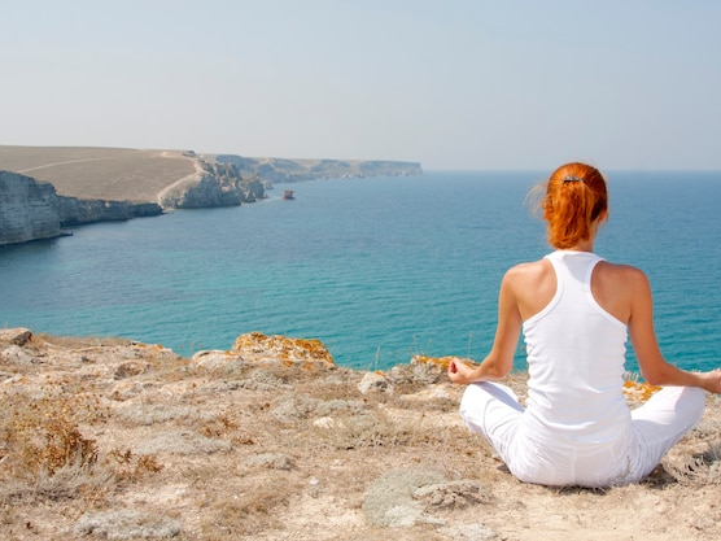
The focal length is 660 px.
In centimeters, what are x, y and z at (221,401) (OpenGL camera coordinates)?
(-160, -151, -755)

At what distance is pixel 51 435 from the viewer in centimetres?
548

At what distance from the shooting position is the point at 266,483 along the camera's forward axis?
16.4 ft

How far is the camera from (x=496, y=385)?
4904 mm

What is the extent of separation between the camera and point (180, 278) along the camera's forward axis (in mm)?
46432

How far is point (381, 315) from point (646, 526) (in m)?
29.3

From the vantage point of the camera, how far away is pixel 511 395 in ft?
16.2

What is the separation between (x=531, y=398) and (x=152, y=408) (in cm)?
444

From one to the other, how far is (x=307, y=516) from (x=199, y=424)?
2.42m

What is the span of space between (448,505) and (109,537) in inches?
86.2

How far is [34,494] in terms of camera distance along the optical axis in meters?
4.77

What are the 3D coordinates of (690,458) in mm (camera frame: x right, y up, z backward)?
(2322, -1324, -4612)

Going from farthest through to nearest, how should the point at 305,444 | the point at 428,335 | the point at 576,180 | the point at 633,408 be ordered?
the point at 428,335, the point at 633,408, the point at 305,444, the point at 576,180

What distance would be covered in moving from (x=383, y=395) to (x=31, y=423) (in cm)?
379

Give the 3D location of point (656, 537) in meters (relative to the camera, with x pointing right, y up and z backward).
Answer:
(1.72, -1.55, -3.81)

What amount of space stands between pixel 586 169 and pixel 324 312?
101 ft

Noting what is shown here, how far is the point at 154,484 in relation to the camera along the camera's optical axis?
5.09 metres

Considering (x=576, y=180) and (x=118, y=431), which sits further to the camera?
(x=118, y=431)

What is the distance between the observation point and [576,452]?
4.16 metres

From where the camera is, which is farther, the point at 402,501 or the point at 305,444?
the point at 305,444

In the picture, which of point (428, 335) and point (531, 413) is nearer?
point (531, 413)

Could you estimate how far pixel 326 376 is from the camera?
8813 mm

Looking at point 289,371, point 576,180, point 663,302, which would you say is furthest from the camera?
point 663,302
